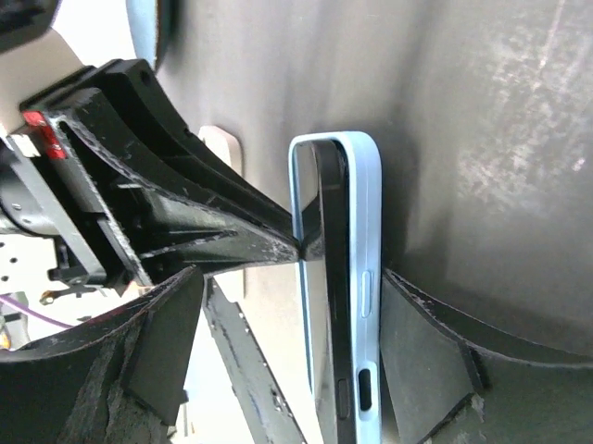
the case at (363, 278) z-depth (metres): 0.128
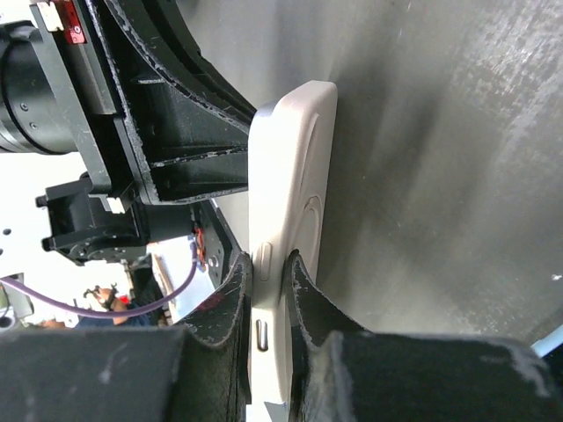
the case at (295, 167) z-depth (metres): 0.113
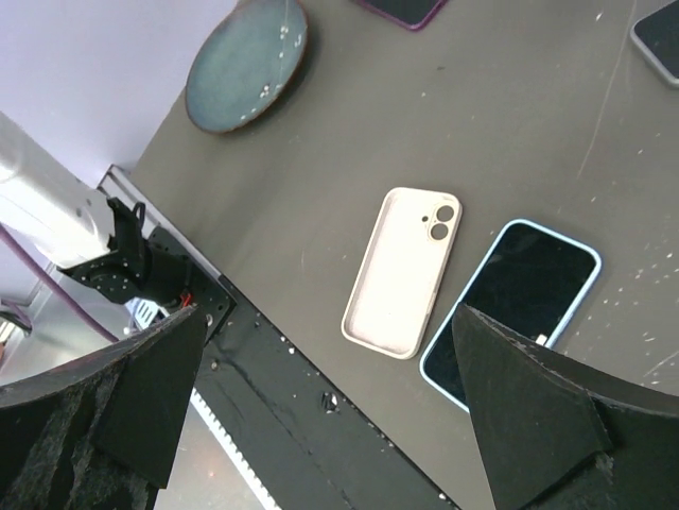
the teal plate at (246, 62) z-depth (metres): 0.579
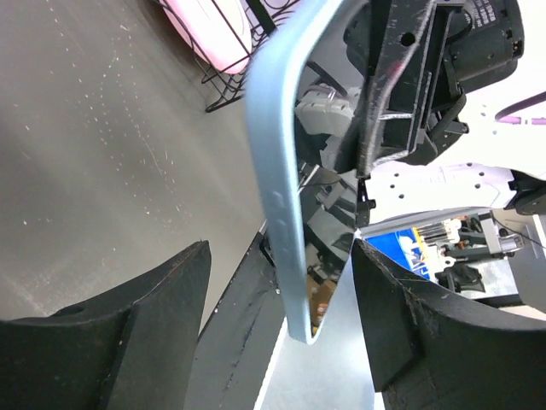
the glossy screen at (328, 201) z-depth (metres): 0.147
